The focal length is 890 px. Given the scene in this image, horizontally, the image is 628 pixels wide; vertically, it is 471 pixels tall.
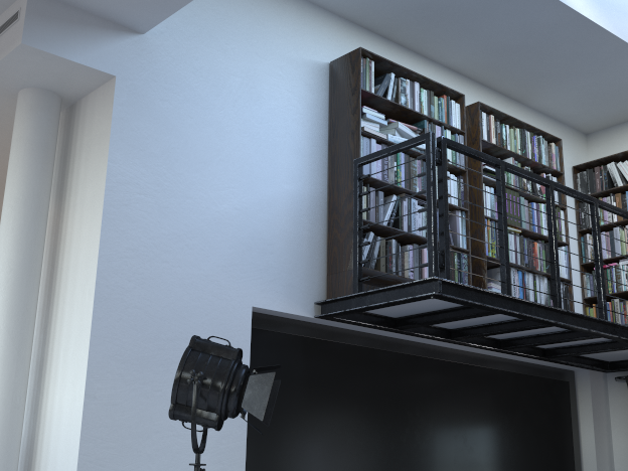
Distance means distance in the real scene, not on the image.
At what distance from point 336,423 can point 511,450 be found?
172 centimetres

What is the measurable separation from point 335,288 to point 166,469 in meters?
1.50

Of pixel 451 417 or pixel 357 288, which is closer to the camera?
pixel 357 288

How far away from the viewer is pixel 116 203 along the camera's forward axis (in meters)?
4.58

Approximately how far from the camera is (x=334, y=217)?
18.1ft

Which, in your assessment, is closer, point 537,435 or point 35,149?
point 35,149

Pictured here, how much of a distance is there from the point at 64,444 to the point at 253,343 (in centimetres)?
124

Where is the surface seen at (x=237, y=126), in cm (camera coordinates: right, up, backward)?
(-45, 64, -522)

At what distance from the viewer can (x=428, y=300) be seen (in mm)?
5164

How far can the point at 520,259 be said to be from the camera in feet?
20.9

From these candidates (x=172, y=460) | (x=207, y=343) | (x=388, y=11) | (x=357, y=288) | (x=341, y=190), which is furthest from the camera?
(x=388, y=11)

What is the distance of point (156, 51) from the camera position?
4935 mm

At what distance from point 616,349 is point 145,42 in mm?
3828

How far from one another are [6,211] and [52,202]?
35cm

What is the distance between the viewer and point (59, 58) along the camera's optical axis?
4.55m

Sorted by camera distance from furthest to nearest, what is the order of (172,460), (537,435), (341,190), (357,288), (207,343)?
(537,435), (341,190), (357,288), (172,460), (207,343)

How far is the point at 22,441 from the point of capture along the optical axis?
4.67 m

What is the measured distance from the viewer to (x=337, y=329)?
559cm

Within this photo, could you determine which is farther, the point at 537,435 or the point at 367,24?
the point at 537,435

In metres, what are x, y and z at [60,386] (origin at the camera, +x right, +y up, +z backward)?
(-1.26, -0.75, -4.46)

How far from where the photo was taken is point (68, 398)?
14.3ft

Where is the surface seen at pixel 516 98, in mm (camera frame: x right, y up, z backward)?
(1646, 1117, -7215)

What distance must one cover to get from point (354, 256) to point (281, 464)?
49.3 inches
